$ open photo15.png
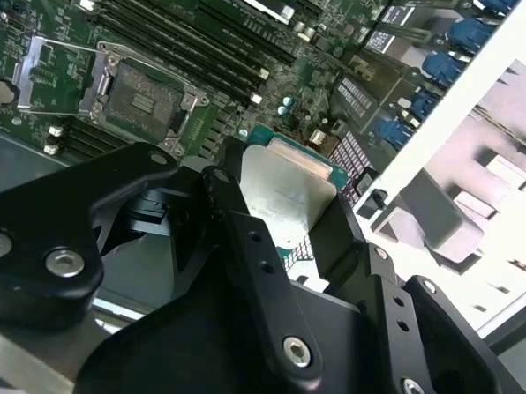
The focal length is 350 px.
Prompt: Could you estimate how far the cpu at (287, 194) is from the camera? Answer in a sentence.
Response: Relative to the camera, the cpu at (287, 194) sits at a depth of 14.4 cm.

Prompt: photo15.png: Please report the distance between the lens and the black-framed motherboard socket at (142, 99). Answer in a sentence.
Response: The distance between the lens and the black-framed motherboard socket at (142, 99) is 31.5 cm.

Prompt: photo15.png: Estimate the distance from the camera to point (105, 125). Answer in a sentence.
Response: Along the camera's viewing axis, point (105, 125) is 32.7 cm out.

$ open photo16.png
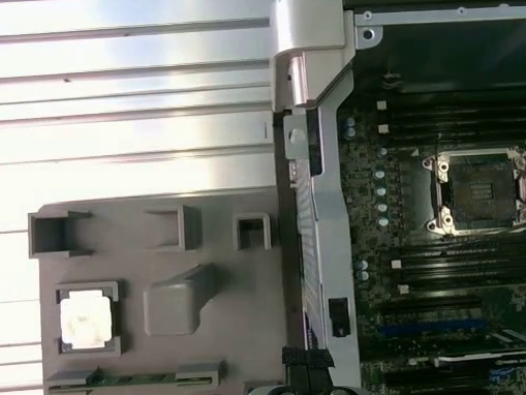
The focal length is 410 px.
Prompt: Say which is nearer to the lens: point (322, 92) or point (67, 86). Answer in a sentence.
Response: Of point (322, 92) and point (67, 86), the shallower in depth is point (322, 92).

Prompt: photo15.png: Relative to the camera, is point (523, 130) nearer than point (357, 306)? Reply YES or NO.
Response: NO.

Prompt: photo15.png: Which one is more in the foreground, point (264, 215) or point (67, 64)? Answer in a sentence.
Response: Between point (264, 215) and point (67, 64), the one more in the foreground is point (264, 215).

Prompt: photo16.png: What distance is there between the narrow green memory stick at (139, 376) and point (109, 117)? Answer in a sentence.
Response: The real-world distance between the narrow green memory stick at (139, 376) and point (109, 117) is approximately 23.6 cm.

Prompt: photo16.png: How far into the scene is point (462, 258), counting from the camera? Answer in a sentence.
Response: Measured from the camera, point (462, 258) is 34.9 cm away.

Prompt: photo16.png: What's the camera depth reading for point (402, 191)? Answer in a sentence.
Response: By my estimate, point (402, 191) is 35.0 cm from the camera.

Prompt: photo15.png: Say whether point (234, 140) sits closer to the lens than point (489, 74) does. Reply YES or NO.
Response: YES.

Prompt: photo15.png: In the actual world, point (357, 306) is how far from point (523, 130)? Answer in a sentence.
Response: distance from point (357, 306) to point (523, 130) is roughly 35.3 cm

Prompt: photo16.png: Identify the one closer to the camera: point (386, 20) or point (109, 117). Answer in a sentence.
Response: Point (386, 20) and point (109, 117) differ in depth, and the closer of them is point (386, 20).

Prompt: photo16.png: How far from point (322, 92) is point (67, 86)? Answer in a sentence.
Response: In the real scene, point (67, 86) and point (322, 92) are separated by 28.0 cm, point to point.

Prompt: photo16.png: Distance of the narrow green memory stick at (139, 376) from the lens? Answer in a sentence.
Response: The distance from the camera to the narrow green memory stick at (139, 376) is 36.0 cm.

